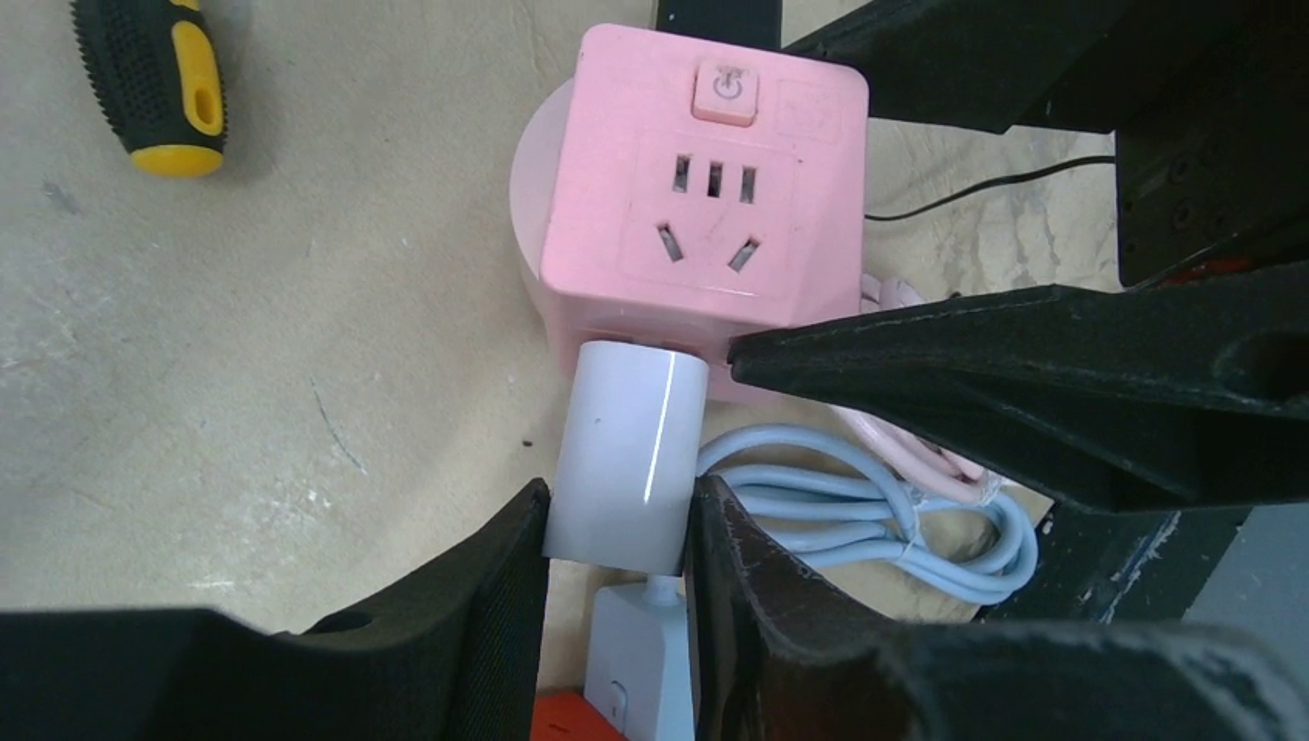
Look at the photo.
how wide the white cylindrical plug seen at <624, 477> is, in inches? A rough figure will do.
about 1 in
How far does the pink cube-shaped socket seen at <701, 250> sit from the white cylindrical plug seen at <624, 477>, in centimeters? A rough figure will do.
about 4 cm
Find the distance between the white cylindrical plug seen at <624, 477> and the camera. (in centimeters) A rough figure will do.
about 12 cm
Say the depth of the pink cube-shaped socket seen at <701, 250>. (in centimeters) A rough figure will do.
about 12 cm
